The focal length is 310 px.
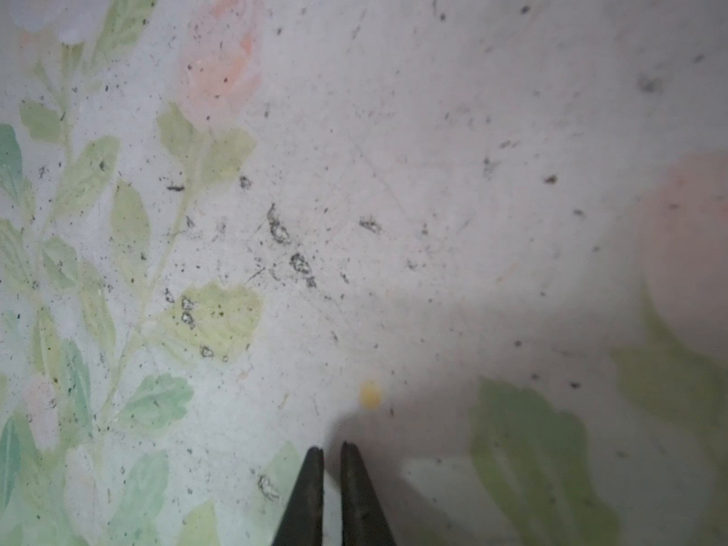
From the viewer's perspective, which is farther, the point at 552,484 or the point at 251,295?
the point at 251,295

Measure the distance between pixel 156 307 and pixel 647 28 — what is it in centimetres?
17.1

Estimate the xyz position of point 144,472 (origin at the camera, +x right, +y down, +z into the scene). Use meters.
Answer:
(-0.097, 0.082, 0.121)

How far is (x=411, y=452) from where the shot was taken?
9.0 cm

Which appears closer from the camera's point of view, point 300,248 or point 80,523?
point 300,248

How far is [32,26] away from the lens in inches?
6.16

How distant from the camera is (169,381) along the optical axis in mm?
119

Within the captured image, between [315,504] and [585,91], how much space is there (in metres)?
0.112

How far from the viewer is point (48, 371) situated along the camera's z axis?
145 mm

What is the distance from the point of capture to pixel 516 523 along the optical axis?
8.1cm

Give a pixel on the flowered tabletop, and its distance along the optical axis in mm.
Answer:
[422,141], 93 mm

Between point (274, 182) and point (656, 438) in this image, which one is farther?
point (274, 182)

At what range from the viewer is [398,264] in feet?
0.305

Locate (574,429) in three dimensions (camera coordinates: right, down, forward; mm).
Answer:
(50, 36, 79)

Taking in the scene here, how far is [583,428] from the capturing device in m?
0.078

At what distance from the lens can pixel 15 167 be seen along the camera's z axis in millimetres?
159

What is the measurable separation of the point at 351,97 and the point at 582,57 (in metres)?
0.059

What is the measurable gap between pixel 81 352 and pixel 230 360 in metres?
0.095
